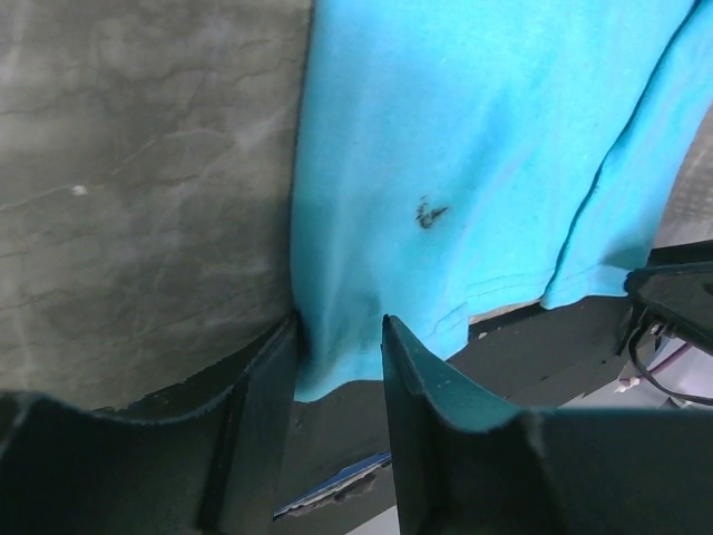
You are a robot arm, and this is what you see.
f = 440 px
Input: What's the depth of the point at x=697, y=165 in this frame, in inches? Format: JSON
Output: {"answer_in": 11.1}
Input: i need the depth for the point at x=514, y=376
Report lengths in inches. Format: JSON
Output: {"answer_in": 10.8}
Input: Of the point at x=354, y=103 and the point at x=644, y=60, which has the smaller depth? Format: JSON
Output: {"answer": "point at x=354, y=103"}
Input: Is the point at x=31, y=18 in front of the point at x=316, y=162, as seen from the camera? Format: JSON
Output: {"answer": true}
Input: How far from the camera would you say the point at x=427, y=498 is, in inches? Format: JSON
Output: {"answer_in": 2.5}
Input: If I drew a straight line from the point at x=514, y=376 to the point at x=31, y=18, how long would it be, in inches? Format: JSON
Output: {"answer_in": 10.9}
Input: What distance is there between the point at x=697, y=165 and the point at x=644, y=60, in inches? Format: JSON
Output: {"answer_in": 5.5}
